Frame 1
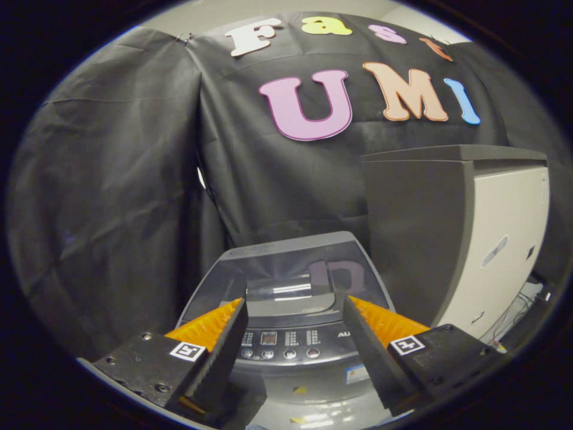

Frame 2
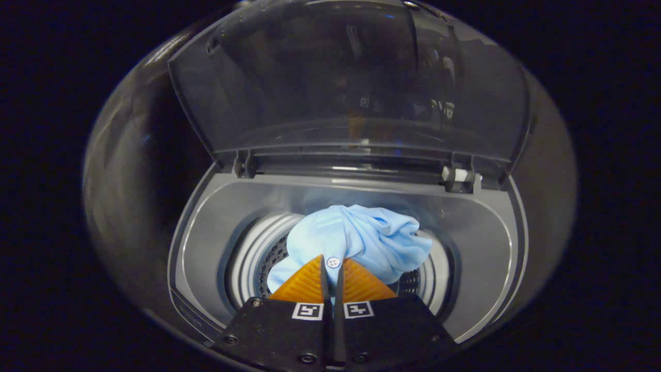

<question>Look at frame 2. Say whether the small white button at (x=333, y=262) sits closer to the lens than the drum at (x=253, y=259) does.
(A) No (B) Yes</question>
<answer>B</answer>
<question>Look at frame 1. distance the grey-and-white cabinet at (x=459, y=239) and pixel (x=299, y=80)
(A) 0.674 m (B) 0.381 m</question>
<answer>A</answer>
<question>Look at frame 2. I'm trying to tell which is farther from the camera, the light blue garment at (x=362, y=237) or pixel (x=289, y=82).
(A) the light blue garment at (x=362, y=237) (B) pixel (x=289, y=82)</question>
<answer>A</answer>
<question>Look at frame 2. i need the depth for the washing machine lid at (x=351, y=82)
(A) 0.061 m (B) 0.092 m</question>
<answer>B</answer>
